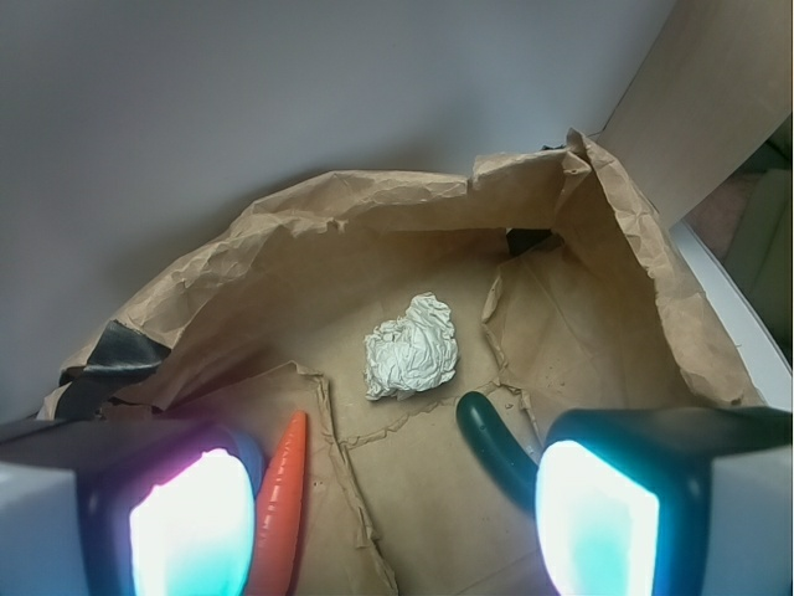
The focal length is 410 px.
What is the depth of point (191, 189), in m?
0.168
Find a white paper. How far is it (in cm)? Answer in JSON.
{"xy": [412, 347], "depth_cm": 20.2}
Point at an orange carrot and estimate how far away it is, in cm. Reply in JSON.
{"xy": [281, 509], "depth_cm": 19.9}
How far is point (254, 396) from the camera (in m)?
0.231
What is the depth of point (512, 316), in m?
0.243
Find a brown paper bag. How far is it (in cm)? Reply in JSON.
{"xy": [594, 323], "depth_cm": 23.4}
